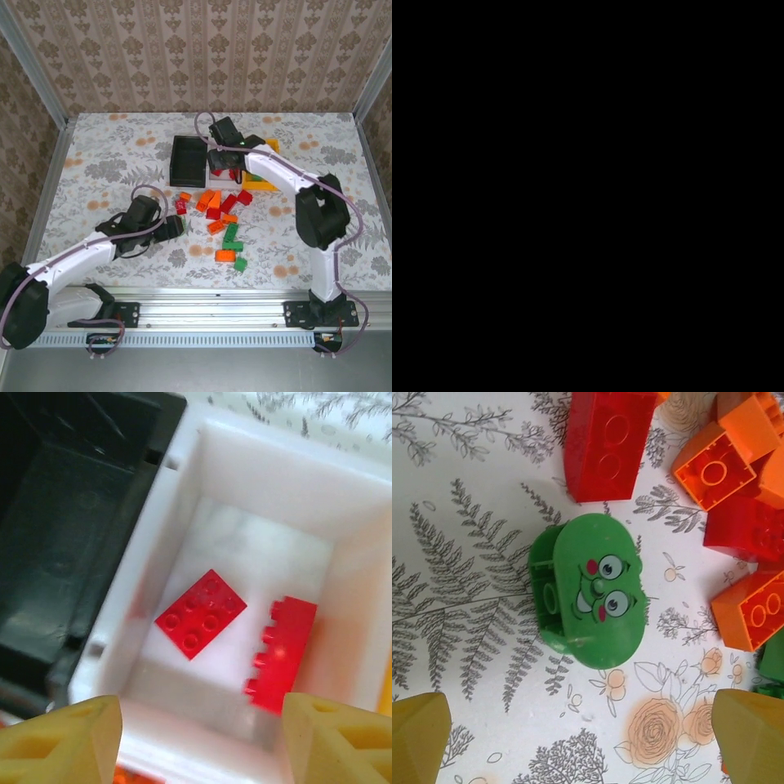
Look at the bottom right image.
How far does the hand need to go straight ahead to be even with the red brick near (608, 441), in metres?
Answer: 0.084 m in the pointing direction.
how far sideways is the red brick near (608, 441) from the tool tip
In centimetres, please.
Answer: That's 1.2 cm to the right.
